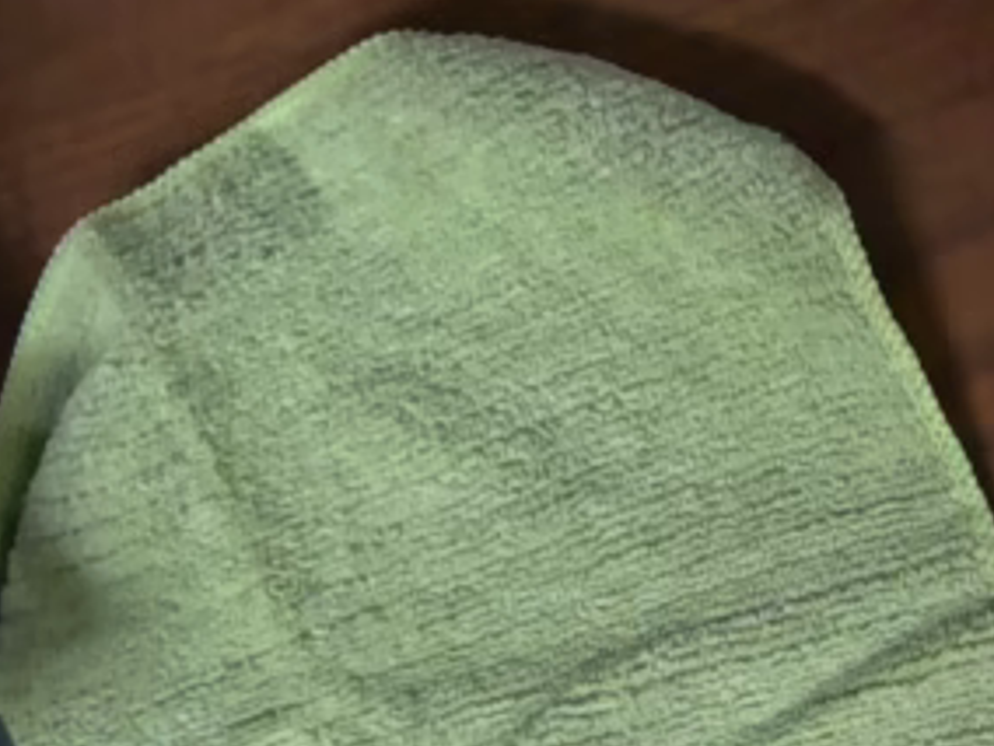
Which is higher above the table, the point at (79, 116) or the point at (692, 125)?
The point at (692, 125)
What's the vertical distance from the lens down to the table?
0.228 metres
